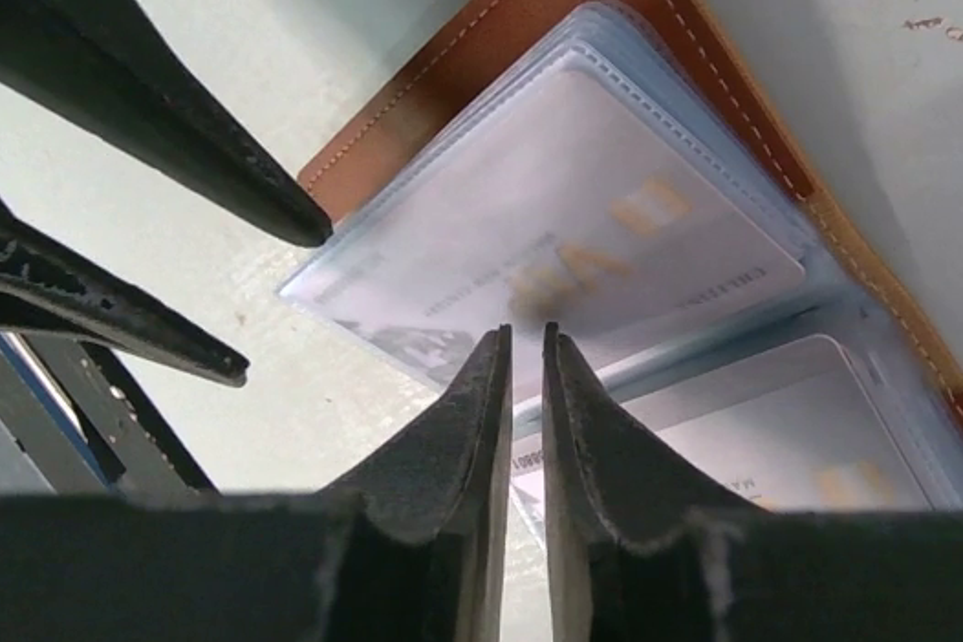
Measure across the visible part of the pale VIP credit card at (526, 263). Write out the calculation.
Physical size: about 4.9 cm
Edge pixels: (434, 154), (612, 363)
Size in the image = sqrt((612 - 434)^2 + (363 - 154)^2) = 275 px
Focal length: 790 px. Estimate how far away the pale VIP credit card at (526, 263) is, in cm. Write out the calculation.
Distance = focal length * physical size / size in the image = 790 * 4.9 / 275 = 14.1 cm
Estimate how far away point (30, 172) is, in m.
0.265
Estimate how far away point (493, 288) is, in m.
0.143
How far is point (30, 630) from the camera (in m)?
0.030
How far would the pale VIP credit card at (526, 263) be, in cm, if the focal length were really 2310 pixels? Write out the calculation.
Distance = focal length * physical size / size in the image = 2310 * 4.9 / 275 = 41.2 cm
